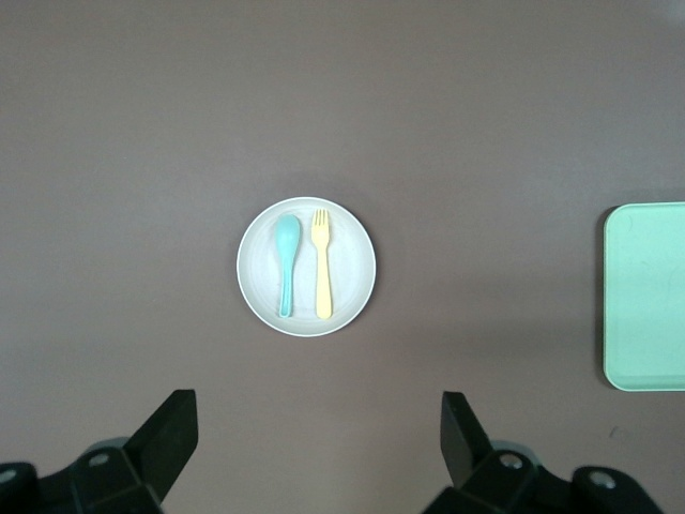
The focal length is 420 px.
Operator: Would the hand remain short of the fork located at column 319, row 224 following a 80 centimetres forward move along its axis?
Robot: no
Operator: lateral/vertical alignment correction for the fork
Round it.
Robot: I'd say 3 centimetres to the left and 8 centimetres up.
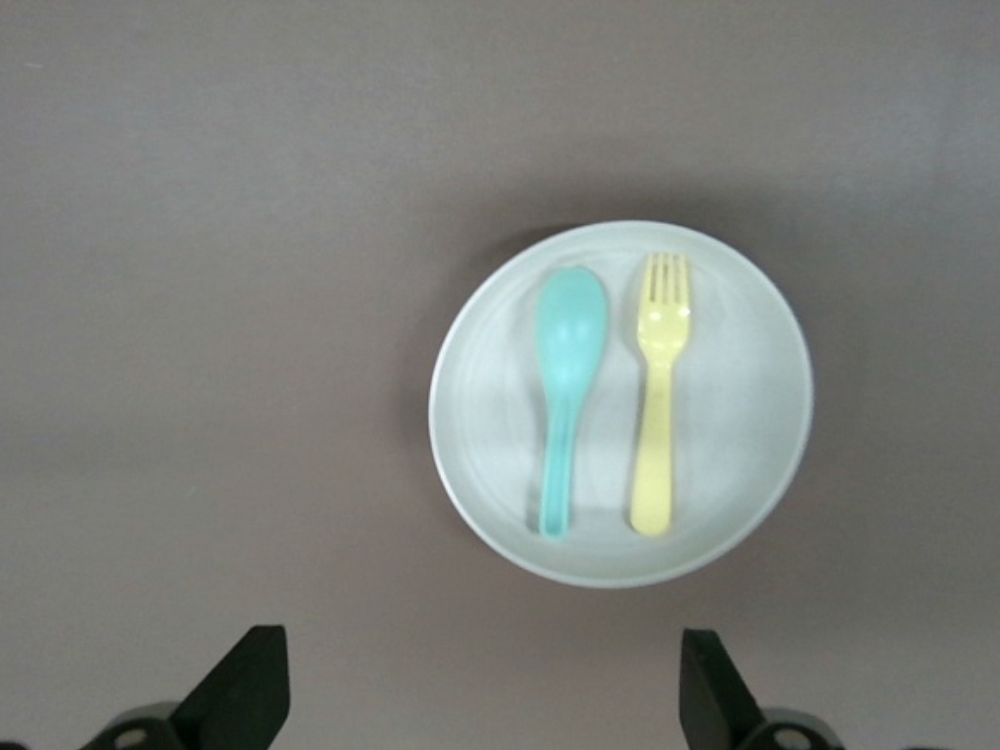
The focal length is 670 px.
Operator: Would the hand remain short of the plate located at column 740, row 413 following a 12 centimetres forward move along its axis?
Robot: yes
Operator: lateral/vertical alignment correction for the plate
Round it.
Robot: I'd say 13 centimetres to the right and 5 centimetres up.
